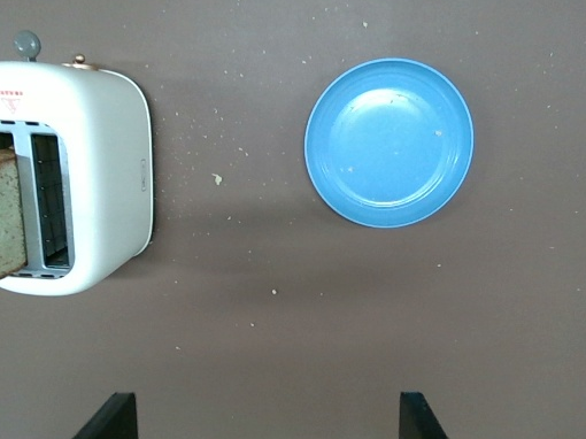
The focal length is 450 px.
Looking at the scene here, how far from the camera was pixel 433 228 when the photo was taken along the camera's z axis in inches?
22.54

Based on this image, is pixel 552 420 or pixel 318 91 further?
pixel 552 420

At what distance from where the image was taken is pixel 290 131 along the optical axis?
0.551 m

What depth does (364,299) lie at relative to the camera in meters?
0.600

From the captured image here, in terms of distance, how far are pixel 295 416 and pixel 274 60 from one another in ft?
1.620

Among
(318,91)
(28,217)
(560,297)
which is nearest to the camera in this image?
(28,217)

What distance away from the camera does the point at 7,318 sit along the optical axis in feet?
2.060

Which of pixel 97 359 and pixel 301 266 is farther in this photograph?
pixel 97 359

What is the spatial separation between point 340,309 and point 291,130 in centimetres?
24.8

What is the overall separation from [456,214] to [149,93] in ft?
1.347

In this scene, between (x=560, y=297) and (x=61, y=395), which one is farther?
(x=61, y=395)

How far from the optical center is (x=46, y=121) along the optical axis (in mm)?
399

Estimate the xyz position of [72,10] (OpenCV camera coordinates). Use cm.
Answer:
(-25.7, -24.4, 52.7)

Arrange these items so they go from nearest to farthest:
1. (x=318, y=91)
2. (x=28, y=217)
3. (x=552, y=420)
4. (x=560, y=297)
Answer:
(x=28, y=217) → (x=318, y=91) → (x=560, y=297) → (x=552, y=420)

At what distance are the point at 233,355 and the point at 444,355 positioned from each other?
296 millimetres

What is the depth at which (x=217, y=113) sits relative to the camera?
549mm

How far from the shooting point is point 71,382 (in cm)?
64.8

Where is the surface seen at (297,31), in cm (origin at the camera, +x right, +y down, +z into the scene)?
(0.5, -21.9, 52.4)

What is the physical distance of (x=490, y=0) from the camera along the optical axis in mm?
508

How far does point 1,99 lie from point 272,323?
40.3cm

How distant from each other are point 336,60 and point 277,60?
0.227 feet

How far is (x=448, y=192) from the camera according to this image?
1.767ft

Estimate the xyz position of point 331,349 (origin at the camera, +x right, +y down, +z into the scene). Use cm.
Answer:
(5.4, 18.3, 61.9)
